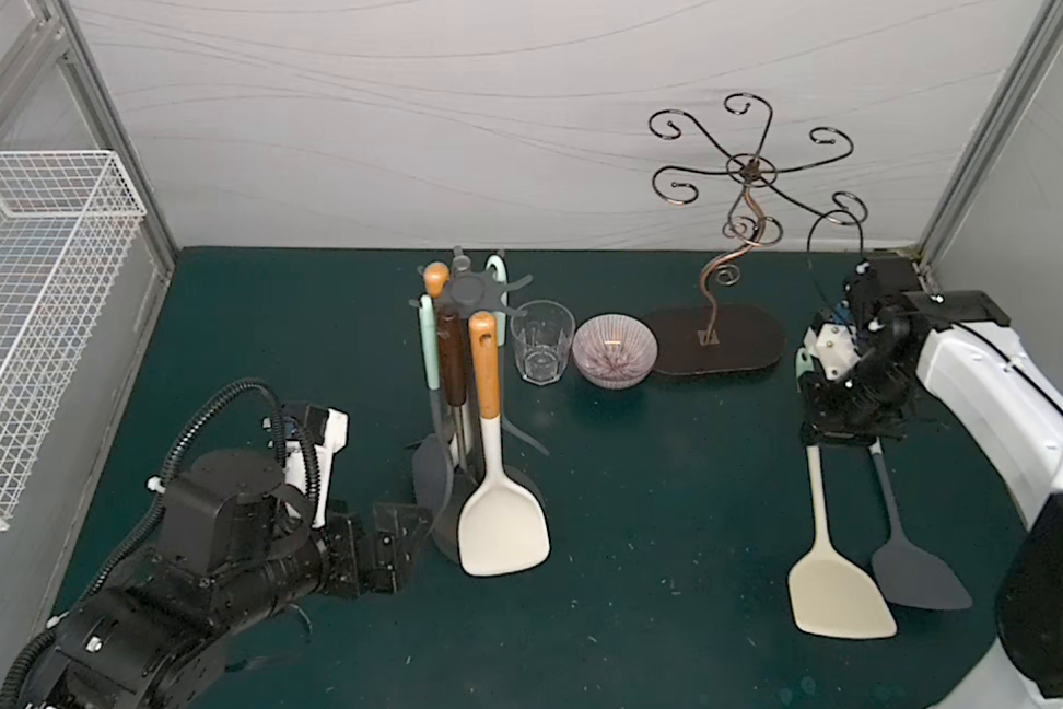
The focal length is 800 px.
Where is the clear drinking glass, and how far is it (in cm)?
(540, 328), 108.5 cm
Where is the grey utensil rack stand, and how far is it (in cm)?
(472, 292), 64.8 cm
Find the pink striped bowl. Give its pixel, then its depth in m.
(615, 350), 1.101 m
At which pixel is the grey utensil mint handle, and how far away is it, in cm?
(432, 453), 88.5 cm
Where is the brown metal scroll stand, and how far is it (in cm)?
(709, 338), 111.1 cm
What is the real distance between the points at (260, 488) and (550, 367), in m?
0.603
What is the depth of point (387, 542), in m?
0.600
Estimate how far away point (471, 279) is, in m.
0.660
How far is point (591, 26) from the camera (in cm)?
98.5
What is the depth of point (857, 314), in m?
0.752
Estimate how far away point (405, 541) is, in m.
0.602
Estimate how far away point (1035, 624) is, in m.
0.492
